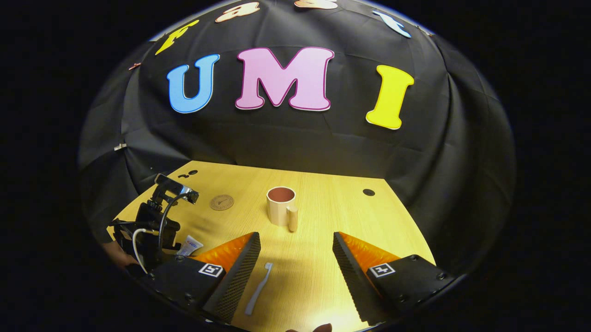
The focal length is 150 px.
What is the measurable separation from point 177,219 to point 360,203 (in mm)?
618

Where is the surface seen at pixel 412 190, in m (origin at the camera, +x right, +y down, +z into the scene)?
(0.635, 0.129, 0.618)

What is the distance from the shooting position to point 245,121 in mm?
512

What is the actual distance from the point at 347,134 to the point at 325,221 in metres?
0.373

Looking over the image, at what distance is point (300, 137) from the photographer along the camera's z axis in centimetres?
55.6

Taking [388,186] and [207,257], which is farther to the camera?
[388,186]

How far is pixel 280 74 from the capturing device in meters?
0.404

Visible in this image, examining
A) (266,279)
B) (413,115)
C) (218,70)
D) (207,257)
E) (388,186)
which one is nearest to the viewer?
(207,257)

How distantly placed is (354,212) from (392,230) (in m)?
0.146

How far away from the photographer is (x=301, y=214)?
42.1 centimetres

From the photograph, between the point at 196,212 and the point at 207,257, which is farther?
the point at 196,212

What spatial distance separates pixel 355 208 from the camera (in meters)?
0.446

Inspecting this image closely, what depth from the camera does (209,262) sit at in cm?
7.4

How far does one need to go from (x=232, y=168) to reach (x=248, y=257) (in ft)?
2.091

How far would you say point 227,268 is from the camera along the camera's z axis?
2.82 inches

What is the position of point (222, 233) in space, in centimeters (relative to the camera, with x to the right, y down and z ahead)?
(-19.5, 19.0, 31.9)

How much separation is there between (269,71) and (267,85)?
6.3 centimetres

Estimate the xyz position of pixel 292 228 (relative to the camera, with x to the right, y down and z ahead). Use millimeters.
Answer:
(-9, 165, 340)

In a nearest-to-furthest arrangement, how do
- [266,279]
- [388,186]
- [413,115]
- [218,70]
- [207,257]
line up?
[207,257], [266,279], [218,70], [413,115], [388,186]

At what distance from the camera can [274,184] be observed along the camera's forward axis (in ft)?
1.860

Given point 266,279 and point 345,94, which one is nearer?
point 266,279

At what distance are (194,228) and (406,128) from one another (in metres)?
0.868

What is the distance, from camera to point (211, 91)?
0.417m
